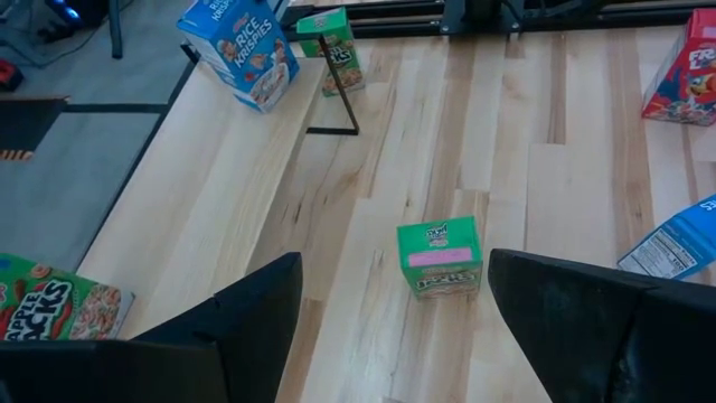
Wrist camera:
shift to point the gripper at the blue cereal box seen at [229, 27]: left by 13.0 cm, up by 9.5 cm
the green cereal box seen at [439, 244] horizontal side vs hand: right
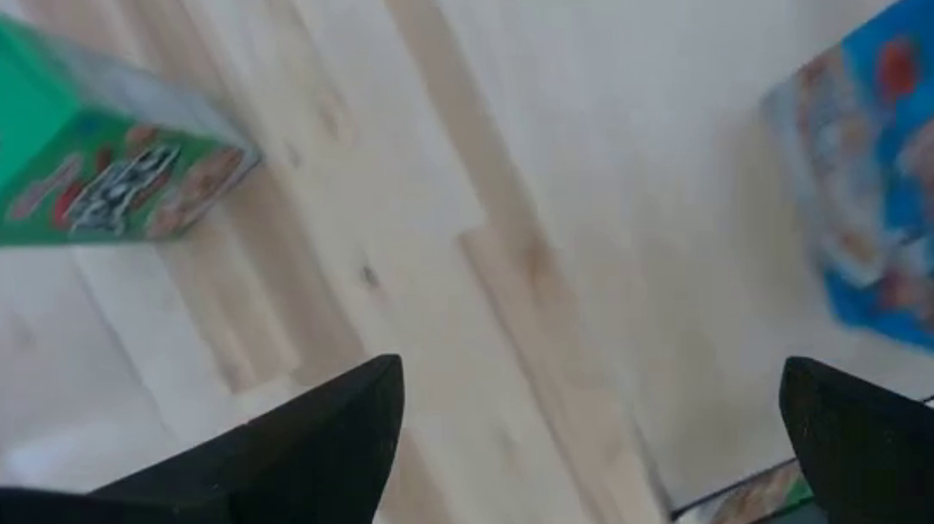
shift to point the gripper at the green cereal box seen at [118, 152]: left by 17.5 cm, up by 3.0 cm
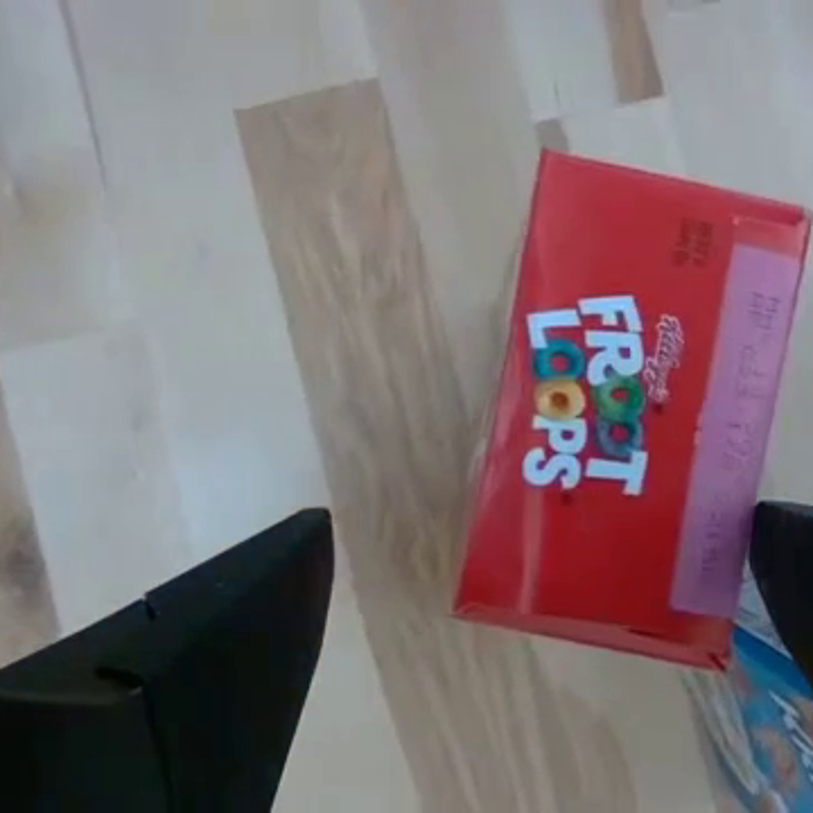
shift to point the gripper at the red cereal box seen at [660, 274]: right by 1.8 cm, up by 3.7 cm
